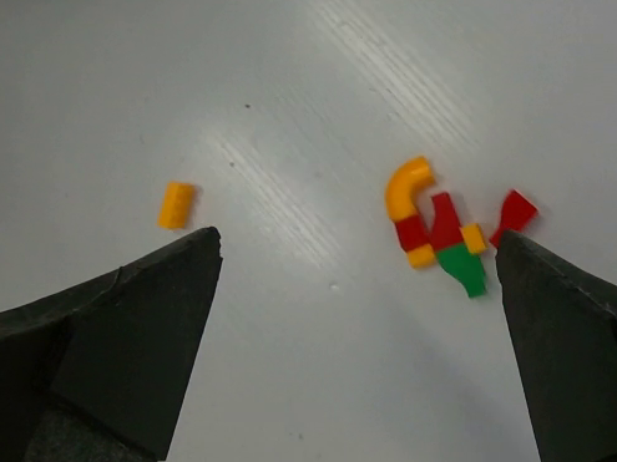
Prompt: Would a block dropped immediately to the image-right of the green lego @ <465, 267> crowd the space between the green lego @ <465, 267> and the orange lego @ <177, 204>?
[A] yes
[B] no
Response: [B] no

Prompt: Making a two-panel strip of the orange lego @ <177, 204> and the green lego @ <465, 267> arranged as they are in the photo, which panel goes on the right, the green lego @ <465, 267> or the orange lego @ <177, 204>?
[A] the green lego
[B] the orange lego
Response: [A] the green lego

